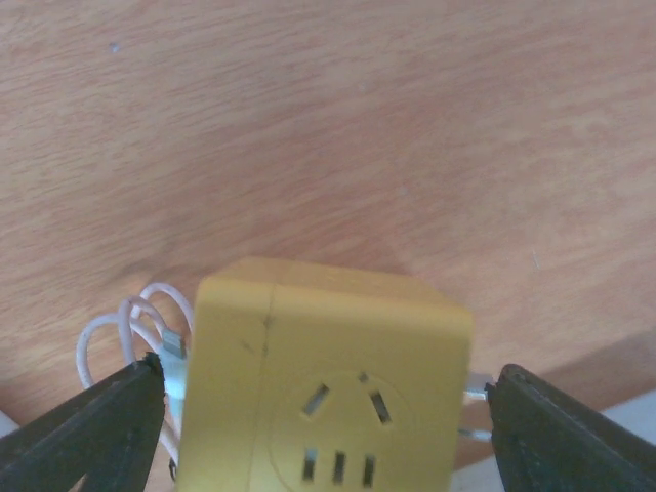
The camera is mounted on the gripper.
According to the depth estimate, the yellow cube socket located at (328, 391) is 0.08 metres from the camera.
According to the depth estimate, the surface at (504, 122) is 0.14 metres from the camera.
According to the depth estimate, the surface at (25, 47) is 0.14 metres from the camera.
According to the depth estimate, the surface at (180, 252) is 0.14 metres from the camera.
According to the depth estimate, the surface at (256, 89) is 0.14 metres from the camera.
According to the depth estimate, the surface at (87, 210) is 0.14 metres from the camera.
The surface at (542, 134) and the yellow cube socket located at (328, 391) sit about 0.12 metres from each other.
